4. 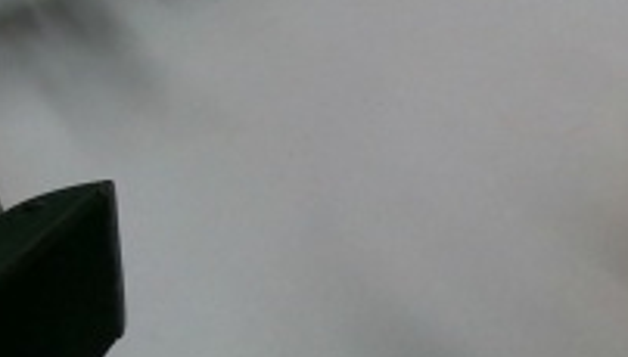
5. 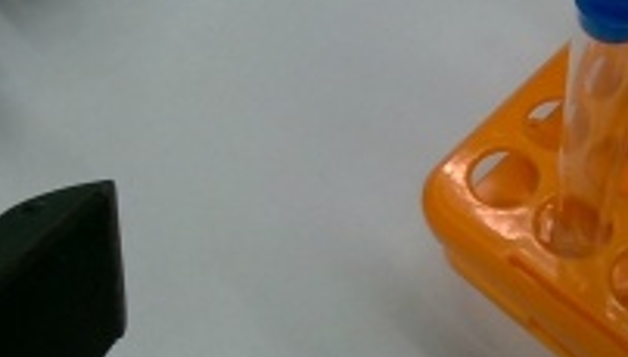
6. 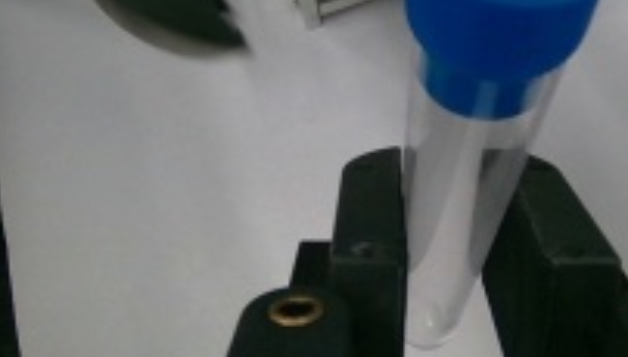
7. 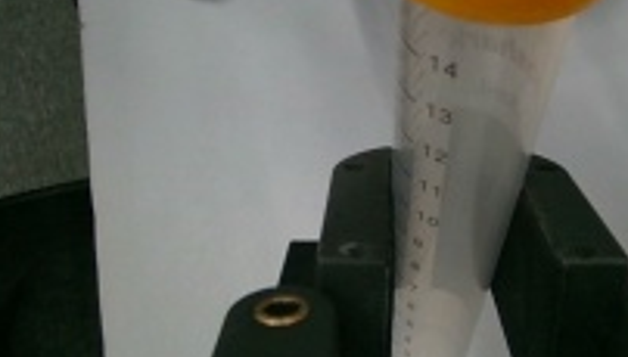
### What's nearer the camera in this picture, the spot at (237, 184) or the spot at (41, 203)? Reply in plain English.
It's the spot at (237, 184).

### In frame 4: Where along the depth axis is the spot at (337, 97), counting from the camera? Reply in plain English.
The depth is 251 mm.

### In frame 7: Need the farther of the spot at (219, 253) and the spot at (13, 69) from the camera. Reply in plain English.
The spot at (13, 69) sits farther back.

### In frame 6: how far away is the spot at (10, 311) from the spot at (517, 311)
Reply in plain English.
Straight line: 355 mm.

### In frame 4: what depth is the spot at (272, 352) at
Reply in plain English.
Approximately 195 mm.

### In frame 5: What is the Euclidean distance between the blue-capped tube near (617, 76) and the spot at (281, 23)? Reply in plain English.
About 205 mm.

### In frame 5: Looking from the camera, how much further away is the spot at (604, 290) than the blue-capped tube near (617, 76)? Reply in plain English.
Around 32 mm deeper.

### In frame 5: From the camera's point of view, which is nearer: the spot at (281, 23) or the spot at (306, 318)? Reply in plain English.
It's the spot at (306, 318).

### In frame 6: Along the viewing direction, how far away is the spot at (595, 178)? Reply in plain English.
247 mm from the camera.

